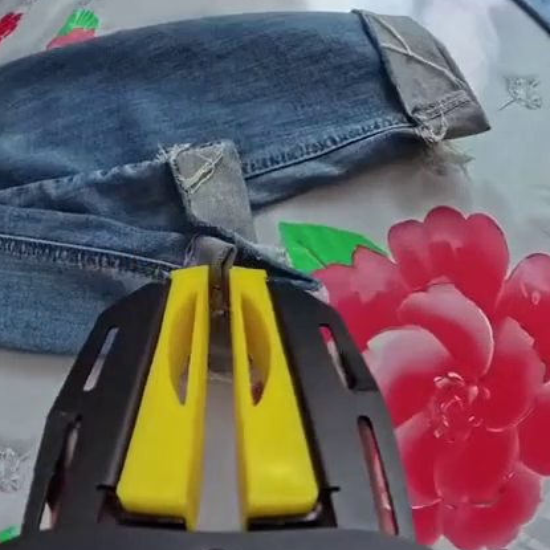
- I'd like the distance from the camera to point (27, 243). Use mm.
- Around 202 mm.
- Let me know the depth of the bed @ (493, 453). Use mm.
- I'd estimate 187 mm.
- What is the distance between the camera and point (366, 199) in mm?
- Approximately 229 mm.
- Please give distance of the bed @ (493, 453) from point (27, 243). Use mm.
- Best guess: 314 mm.
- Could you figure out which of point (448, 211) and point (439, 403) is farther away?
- Point (448, 211) is the more distant one.
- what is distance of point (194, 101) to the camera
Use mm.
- I'd estimate 239 mm.
